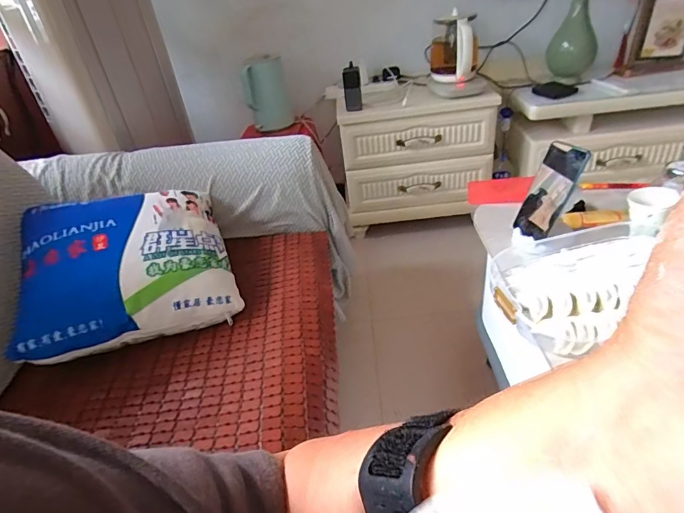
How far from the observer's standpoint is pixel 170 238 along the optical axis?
0.820 m

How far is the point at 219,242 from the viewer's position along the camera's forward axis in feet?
2.931

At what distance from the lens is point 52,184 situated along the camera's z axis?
1.081 meters

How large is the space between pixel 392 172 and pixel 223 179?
694 mm

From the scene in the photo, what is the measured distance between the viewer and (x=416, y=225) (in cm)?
167.0

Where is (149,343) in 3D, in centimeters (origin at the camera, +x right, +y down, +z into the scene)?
(-35.6, 16.1, 79.9)

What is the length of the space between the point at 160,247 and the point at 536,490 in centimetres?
78.1

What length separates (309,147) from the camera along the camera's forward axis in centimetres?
108.8

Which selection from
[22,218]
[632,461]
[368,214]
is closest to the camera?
[632,461]

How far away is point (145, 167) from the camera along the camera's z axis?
1.076 metres

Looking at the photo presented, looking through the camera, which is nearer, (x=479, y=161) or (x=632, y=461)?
(x=632, y=461)

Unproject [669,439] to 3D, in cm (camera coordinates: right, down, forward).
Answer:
(8.2, 4.6, 10.8)

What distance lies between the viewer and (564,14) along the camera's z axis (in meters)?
1.467

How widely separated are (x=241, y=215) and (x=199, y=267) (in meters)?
0.282

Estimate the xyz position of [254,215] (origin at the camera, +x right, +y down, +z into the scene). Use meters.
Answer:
(-0.213, -0.100, 1.050)

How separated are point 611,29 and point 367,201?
3.325 feet

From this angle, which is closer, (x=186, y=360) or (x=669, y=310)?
(x=669, y=310)

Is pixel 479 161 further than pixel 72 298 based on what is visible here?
Yes

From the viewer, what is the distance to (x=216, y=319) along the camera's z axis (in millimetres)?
801

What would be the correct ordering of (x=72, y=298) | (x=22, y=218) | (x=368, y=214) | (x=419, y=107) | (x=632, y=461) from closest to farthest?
(x=632, y=461) → (x=72, y=298) → (x=22, y=218) → (x=419, y=107) → (x=368, y=214)

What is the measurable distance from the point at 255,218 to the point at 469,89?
83.9 cm

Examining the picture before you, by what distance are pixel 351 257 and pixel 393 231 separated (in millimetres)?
503

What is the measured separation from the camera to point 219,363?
738 millimetres
